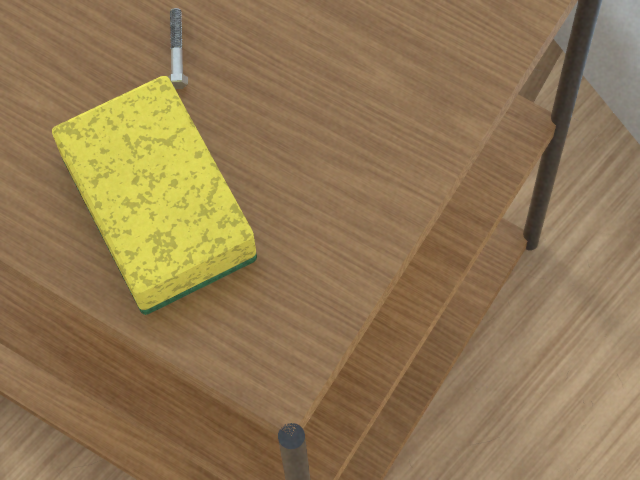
Quick one: the sponge at (155, 194) or the spot at pixel (479, 262), which is farther out from the camera? Answer in a sentence.
=> In this photo, of the spot at pixel (479, 262) and the sponge at (155, 194), the more distant one is the spot at pixel (479, 262).
Estimate the camera's range to the bolt at (176, 50). (Unit: cm) Round it. Answer in a sentence.
=> The distance between the lens and the bolt at (176, 50) is 87 centimetres.
distance camera the spot at pixel (164, 331)
(Unit: cm) Round it. Answer in a sentence.
=> In this image, the depth of the spot at pixel (164, 331) is roughly 83 centimetres.
What's nearer the camera in this picture, the spot at pixel (142, 362) or the spot at pixel (507, 243)? Answer in a sentence.
=> Of the spot at pixel (142, 362) and the spot at pixel (507, 243), nearest the camera position is the spot at pixel (142, 362).
the depth at the spot at pixel (138, 333), in cm? Round it. Answer in a sentence.
=> The z-distance from the camera to the spot at pixel (138, 333) is 83 centimetres.
